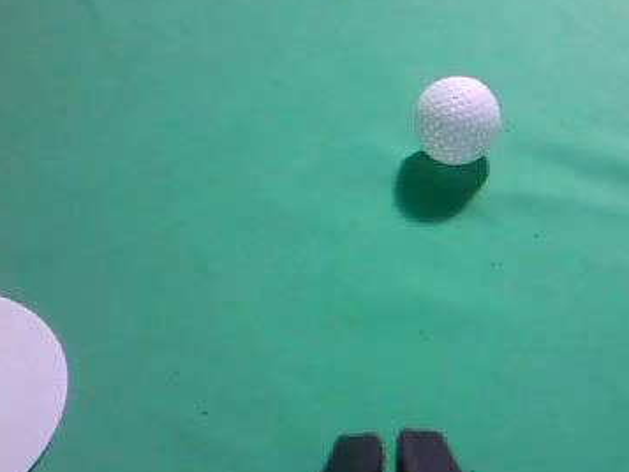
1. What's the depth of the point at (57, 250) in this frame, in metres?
The camera is 0.408 m from the point at (57, 250).
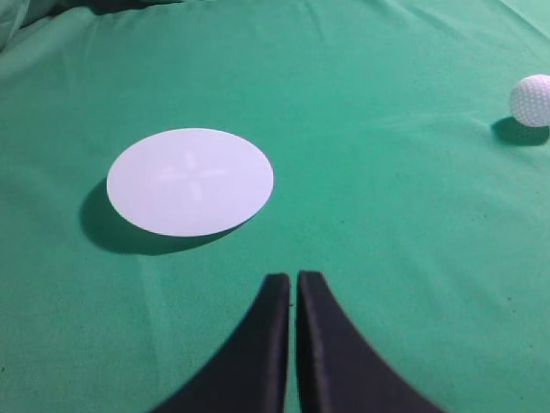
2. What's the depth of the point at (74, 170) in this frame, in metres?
The camera is 0.378 m from the point at (74, 170).
